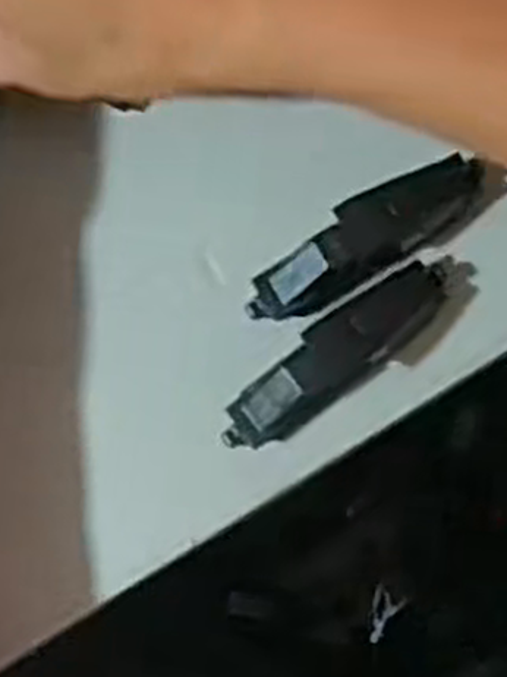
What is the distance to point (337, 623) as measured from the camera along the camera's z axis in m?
0.548

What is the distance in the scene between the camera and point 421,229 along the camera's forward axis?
35.5 centimetres

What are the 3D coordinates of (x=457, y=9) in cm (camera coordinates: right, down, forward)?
(5.4, -8.6, 30.2)

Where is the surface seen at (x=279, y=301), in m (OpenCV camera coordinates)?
(0.008, -0.012, 0.361)

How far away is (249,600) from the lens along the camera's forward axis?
0.548 m

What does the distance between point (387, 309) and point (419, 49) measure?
8.0 cm

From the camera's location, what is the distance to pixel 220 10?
1.025 ft

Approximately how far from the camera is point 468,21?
0.994ft

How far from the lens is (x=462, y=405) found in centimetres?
55.6

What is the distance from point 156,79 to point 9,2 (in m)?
0.043

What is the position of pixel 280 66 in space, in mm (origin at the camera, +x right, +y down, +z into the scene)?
(8, -74, 321)

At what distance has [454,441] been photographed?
1.820ft

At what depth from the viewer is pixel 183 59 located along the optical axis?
0.323 m

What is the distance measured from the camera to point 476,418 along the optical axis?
55.5cm

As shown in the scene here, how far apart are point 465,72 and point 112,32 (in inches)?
3.78
